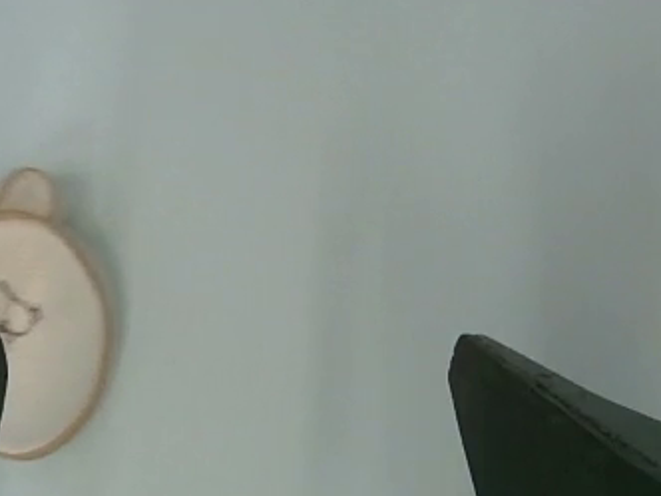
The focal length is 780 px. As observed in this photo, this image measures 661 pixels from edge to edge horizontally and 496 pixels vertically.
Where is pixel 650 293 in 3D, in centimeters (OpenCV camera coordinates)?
(13.3, 1.9, 34.4)

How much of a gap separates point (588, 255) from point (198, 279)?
217mm

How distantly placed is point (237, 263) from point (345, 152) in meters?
0.09

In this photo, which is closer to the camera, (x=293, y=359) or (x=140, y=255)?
(x=293, y=359)

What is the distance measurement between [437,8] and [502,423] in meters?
0.34

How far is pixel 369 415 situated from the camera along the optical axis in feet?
1.28

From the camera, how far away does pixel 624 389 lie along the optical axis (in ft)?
1.11

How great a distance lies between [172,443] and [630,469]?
15.06 inches

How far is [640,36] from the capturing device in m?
0.37

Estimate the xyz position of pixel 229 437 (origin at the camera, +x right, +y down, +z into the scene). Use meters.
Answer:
(-0.056, 0.104, 0.424)

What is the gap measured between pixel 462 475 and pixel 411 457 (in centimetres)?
2.6

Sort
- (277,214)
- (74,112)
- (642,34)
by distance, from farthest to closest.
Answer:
(74,112) > (277,214) > (642,34)

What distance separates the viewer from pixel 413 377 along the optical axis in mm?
384

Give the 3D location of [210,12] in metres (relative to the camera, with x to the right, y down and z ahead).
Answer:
(-0.080, -0.156, 0.509)

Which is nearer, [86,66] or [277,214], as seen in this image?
[277,214]

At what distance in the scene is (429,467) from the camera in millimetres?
370

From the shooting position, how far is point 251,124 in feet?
1.54

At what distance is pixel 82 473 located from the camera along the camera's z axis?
1.529 ft

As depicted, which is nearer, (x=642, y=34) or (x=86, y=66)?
(x=642, y=34)

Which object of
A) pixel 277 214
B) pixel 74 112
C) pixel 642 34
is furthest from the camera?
pixel 74 112

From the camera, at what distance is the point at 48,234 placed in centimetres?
49.3

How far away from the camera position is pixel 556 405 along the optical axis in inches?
4.32

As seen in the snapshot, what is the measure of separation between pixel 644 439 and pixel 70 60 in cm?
55.4
